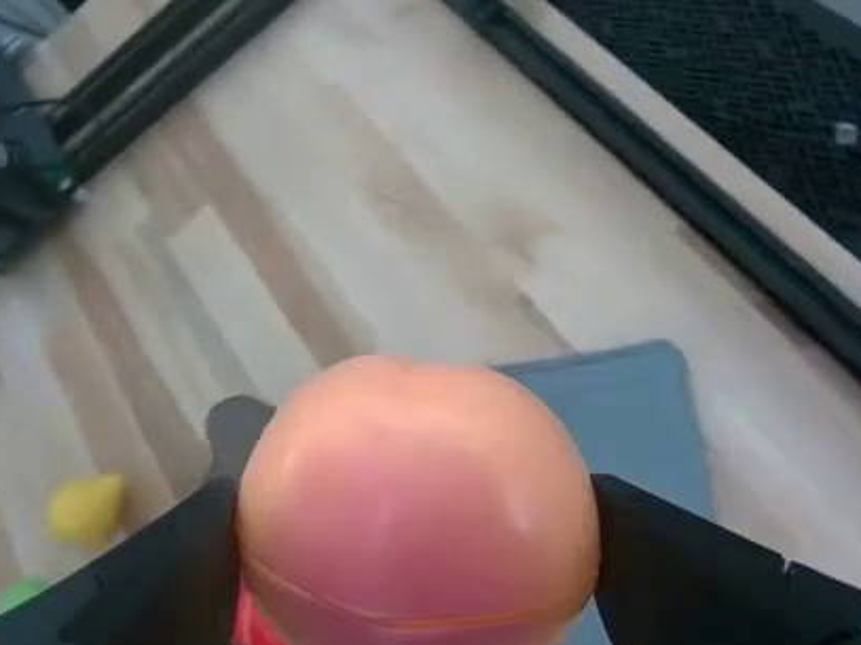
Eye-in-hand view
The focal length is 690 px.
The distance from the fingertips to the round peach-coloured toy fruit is 27 mm.
